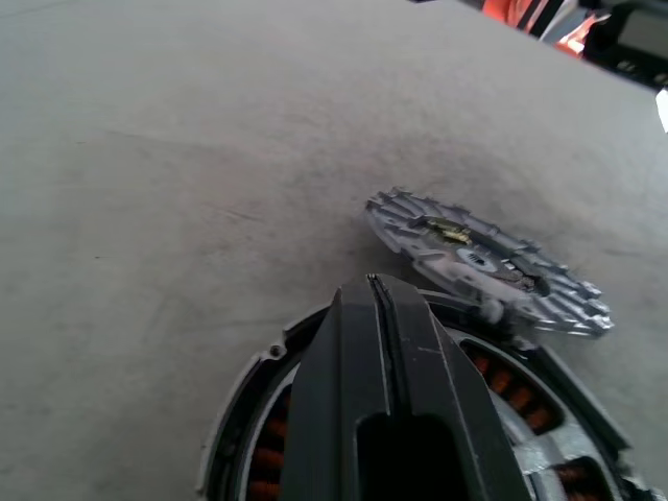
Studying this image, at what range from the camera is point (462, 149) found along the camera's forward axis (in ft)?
0.88

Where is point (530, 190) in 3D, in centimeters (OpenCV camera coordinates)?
(12.4, -4.0, 25.8)

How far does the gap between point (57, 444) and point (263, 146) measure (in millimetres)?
152

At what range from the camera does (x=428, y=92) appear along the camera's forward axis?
30.8 cm

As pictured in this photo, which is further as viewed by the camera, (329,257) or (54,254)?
(329,257)

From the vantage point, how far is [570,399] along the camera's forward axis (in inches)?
4.63

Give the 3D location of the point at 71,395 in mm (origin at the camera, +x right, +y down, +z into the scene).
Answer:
(-73, 39, 114)

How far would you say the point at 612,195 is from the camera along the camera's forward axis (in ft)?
0.92

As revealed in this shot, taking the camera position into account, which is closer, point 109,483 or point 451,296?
point 109,483

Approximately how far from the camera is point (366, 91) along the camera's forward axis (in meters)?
0.28

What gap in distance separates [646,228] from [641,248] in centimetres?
2.8

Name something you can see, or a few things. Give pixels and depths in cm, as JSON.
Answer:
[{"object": "lid", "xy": [485, 262], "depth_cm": 15.9}]

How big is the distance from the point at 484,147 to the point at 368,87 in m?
0.09

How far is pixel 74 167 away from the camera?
17.0cm

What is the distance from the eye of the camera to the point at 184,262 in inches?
5.98

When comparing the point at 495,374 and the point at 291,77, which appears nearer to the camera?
the point at 495,374

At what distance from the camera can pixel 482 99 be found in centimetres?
32.5

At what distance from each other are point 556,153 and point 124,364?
0.31 metres
